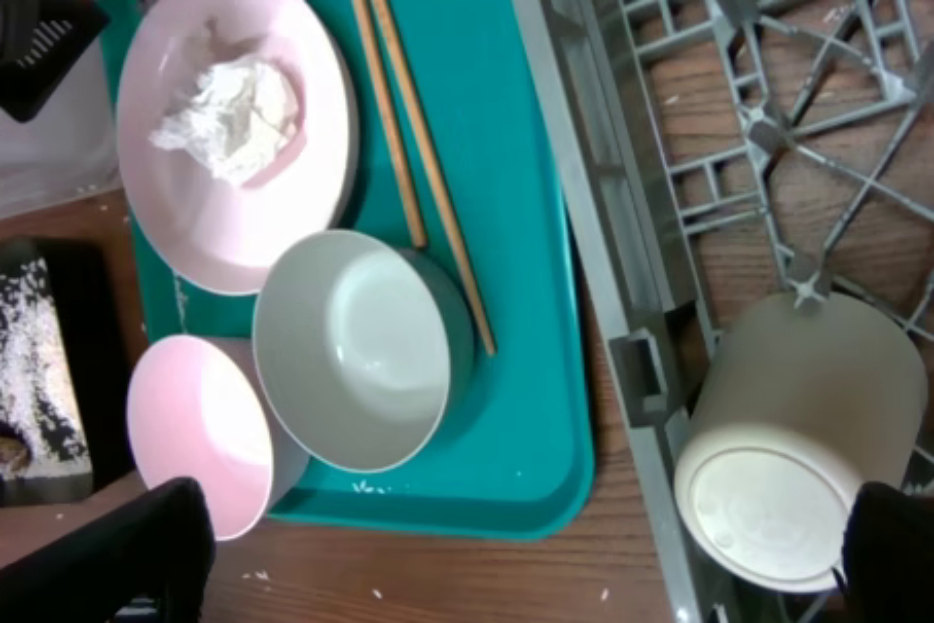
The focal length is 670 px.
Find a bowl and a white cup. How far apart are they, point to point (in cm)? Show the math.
Bowl: pixel (223, 227), depth: about 40.8 cm
White cup: pixel (807, 418), depth: about 18.2 cm
Offset across the image: about 27.1 cm
Depth offset = 40.8 - 18.2 = 22.6 cm
Distance = sqrt(offset across the image^2 + depth offset^2) = sqrt(27.1^2 + 22.6^2) = 35.3 cm
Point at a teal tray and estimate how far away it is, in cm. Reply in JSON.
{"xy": [496, 480], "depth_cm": 35.1}
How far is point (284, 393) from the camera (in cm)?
35.0
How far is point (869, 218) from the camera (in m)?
0.263
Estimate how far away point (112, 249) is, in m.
0.468
